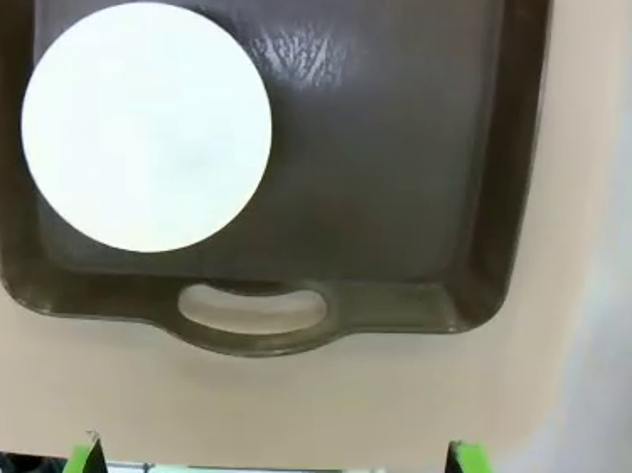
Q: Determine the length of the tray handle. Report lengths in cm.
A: 9.5
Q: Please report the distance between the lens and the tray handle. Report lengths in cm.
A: 35.0
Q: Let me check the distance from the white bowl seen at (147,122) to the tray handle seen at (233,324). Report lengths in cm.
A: 13.7
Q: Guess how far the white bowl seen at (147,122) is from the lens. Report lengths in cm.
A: 25.5
